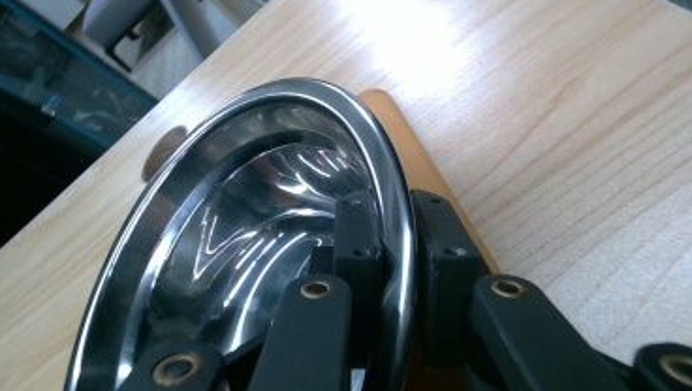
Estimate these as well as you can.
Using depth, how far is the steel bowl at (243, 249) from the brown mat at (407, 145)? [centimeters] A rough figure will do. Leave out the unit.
8

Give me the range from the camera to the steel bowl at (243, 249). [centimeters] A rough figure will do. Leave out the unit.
18

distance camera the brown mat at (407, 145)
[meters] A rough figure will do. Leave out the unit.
0.16

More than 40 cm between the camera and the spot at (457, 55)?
No

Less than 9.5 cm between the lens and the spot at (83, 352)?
No

